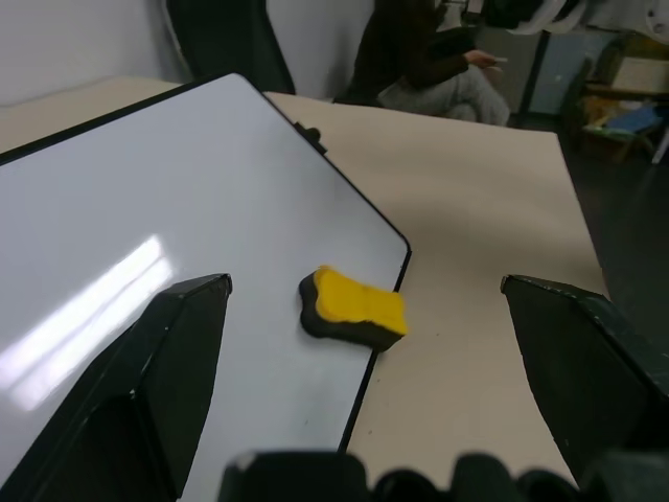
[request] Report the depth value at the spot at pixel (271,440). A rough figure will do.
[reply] roughly 17 centimeters
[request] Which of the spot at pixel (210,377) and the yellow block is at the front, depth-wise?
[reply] the spot at pixel (210,377)
